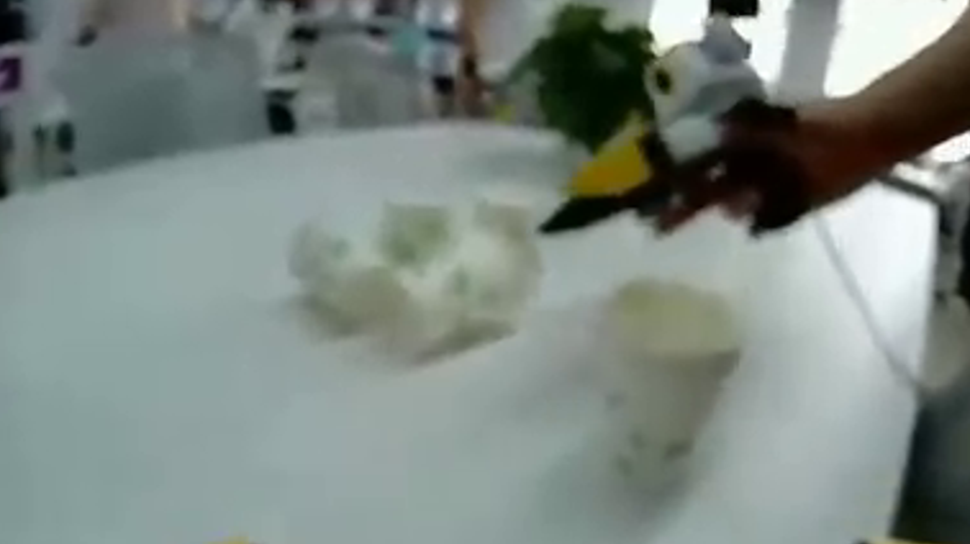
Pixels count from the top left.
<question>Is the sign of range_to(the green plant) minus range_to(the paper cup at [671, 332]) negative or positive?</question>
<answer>positive</answer>
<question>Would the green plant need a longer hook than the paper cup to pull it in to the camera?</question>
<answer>yes</answer>
